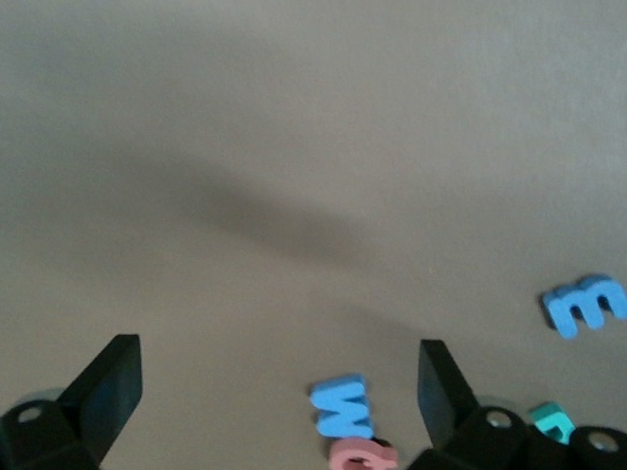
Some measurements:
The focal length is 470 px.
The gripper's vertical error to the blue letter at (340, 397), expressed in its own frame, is 6.9 cm down.
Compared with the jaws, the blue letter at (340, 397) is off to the right.
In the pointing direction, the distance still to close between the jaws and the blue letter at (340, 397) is 9.8 cm.
